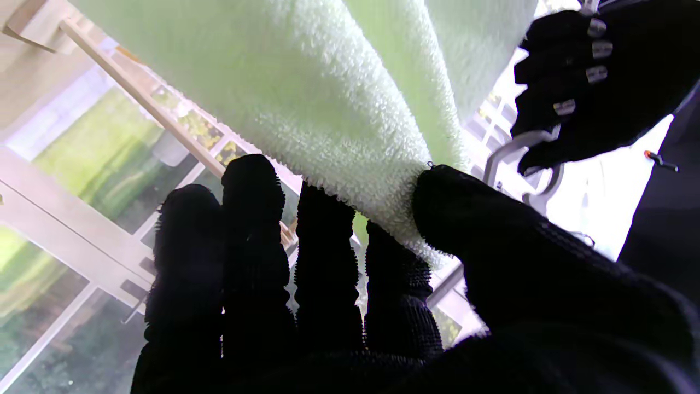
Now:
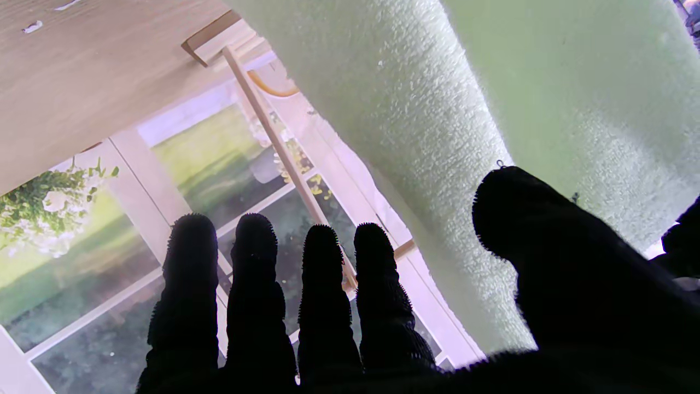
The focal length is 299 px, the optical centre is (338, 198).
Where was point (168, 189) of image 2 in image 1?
[68, 201]
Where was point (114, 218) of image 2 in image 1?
[17, 249]
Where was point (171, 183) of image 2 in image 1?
[69, 193]
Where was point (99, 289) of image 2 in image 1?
[30, 325]
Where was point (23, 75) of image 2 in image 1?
out of view
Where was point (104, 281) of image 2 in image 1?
[33, 315]
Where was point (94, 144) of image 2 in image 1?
out of view
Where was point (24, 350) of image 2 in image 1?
out of view
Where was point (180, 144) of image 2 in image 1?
[64, 149]
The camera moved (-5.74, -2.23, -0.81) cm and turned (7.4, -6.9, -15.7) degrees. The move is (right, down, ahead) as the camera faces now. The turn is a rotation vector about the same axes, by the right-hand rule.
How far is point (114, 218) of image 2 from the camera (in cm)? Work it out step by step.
Same point in image 1: (17, 249)
Lens distortion: too large to triangulate
Depth ~ 46.9 cm
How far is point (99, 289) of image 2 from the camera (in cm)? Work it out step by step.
Same point in image 1: (30, 325)
Lens distortion: too large to triangulate
Depth ~ 45.3 cm
